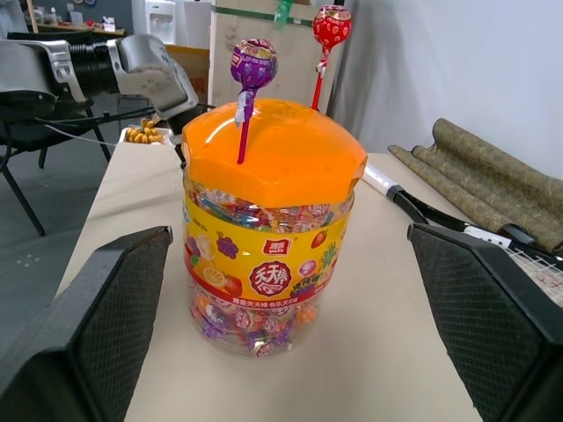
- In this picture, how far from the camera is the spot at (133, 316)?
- ~2.9 in
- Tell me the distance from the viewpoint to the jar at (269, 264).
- ~10.3 in
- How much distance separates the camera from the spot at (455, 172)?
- ~28.8 in
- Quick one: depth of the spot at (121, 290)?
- ~2.7 in
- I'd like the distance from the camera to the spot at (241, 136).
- ~8.7 in
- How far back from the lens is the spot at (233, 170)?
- ~9.1 in
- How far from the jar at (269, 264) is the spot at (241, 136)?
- ~3.9 in
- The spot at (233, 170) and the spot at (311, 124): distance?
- ~3.1 in
